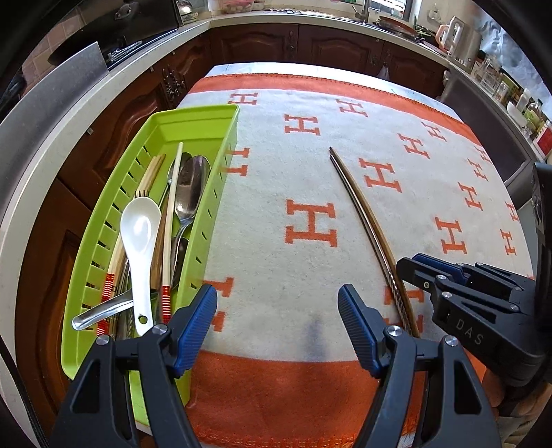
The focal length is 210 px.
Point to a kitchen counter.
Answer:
[76,116]

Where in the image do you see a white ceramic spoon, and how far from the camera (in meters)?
(140, 238), 0.161 meters

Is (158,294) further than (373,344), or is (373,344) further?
(158,294)

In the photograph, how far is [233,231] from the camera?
18.6cm

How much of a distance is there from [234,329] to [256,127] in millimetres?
235

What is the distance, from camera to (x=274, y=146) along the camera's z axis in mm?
235

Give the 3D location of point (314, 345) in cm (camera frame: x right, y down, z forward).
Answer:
(3.0, 8.5, 14.5)

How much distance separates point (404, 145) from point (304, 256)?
23.4cm

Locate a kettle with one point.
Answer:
(455, 34)

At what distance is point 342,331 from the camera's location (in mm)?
149

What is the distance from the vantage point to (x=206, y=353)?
140 mm

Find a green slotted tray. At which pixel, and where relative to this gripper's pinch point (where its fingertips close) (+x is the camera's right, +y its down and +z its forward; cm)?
(193, 128), offset (-9.9, -16.5, 9.4)

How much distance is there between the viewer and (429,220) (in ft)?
0.637

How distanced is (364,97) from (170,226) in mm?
382

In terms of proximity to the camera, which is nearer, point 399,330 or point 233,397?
point 399,330

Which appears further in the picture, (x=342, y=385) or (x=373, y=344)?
(x=342, y=385)

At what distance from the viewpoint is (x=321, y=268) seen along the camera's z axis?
172 mm

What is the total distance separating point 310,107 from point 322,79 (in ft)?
0.427

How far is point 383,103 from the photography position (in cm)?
30.3

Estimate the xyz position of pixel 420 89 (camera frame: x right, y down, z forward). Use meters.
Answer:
(0.717, -0.711, 0.673)

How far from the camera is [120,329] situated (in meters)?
0.136
